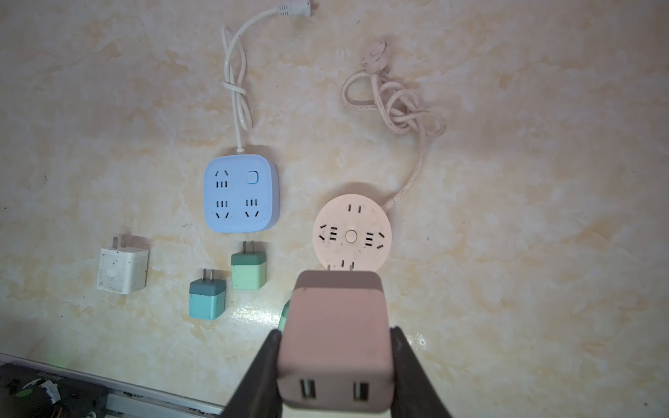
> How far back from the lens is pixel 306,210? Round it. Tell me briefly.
33 centimetres from the camera.
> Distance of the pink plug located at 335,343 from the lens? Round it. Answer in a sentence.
I'd say 8 centimetres.
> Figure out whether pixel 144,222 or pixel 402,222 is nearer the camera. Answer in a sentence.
Pixel 402,222 sits closer.
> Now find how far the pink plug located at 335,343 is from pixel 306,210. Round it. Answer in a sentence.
That's roughly 26 centimetres.
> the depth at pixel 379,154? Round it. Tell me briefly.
Maybe 32 centimetres.
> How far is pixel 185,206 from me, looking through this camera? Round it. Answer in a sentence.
The depth is 36 centimetres.
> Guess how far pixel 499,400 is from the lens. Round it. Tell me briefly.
About 29 centimetres.
